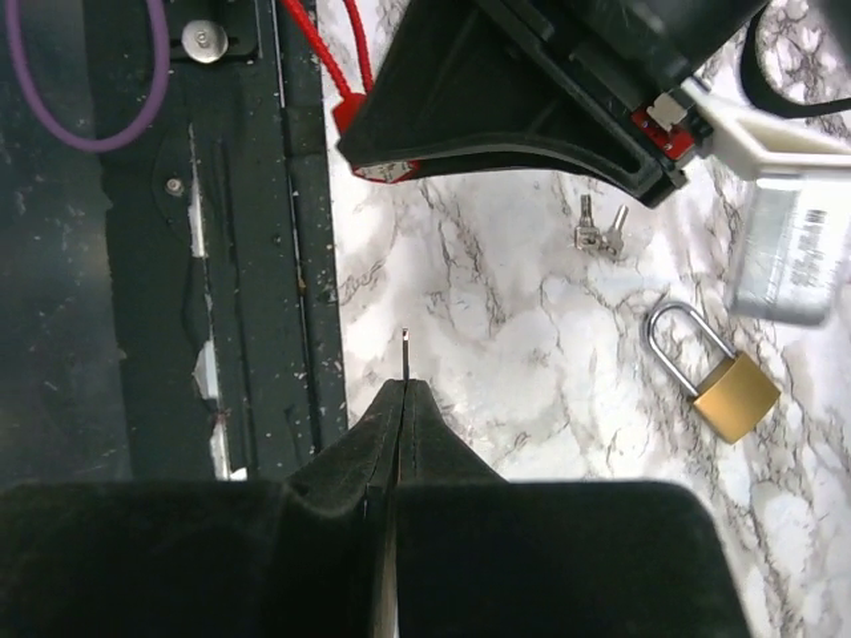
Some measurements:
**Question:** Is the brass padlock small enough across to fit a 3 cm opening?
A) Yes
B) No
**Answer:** B) No

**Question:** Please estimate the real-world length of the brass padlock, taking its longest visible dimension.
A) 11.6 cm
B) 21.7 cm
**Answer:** A) 11.6 cm

